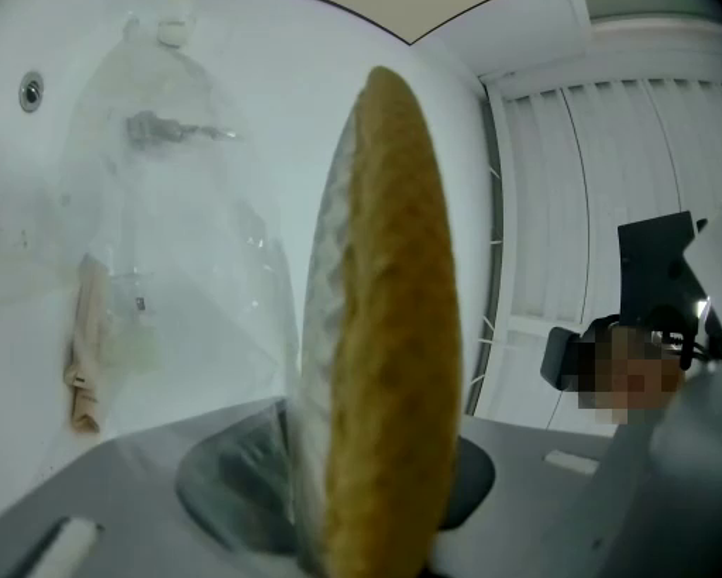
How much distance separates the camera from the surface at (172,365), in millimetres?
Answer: It's 358 mm away.
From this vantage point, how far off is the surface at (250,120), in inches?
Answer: 16.3 in, roughly.
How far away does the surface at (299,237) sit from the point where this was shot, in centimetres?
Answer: I'd say 54.3 cm.
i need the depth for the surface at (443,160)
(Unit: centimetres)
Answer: Looks like 98.2 cm.
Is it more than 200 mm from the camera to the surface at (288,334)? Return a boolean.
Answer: true
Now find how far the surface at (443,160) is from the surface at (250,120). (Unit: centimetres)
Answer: Best guess: 93.0 cm.
